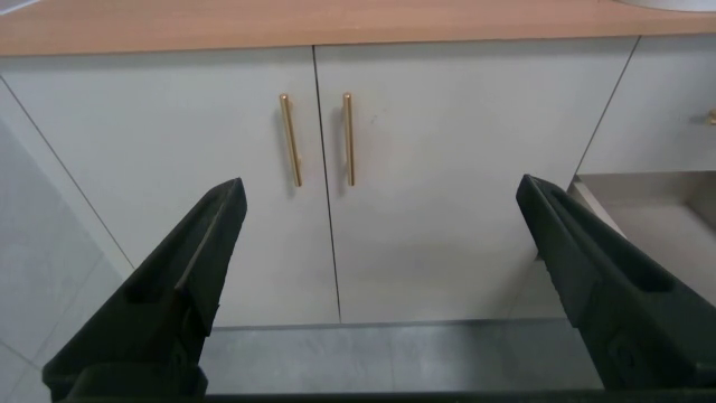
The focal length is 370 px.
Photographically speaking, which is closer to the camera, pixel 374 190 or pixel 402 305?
pixel 374 190

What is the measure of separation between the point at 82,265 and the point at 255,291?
0.323 meters

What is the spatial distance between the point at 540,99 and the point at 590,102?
0.250ft

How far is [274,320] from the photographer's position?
2.907 ft

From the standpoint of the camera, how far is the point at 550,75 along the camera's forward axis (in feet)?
1.602

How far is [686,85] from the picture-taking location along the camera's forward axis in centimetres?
50.5

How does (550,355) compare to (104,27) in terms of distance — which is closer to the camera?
(104,27)

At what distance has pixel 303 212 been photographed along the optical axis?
2.116 ft

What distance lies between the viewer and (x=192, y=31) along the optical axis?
1.430 ft

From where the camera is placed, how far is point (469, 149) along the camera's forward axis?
0.568 m

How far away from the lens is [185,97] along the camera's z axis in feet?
1.620

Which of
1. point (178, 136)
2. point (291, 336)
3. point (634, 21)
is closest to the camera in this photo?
point (634, 21)

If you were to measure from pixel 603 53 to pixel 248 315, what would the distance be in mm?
838

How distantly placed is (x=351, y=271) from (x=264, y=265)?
0.591 feet

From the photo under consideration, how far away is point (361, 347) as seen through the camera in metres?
0.975

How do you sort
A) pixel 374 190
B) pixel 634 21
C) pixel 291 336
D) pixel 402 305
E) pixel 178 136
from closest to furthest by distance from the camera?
1. pixel 634 21
2. pixel 178 136
3. pixel 374 190
4. pixel 402 305
5. pixel 291 336

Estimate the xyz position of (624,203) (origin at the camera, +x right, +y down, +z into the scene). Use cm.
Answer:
(60.2, -0.5, 78.8)

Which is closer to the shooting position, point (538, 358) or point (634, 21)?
point (634, 21)

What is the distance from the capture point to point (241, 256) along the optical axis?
71.7 cm

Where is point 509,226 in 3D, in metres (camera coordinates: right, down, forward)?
(0.301, 0.040, 0.691)

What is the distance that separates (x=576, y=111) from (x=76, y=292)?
34.84 inches

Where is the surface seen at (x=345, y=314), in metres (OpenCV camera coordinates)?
(-0.017, 0.262, 0.880)

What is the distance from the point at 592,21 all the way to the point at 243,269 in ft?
2.294
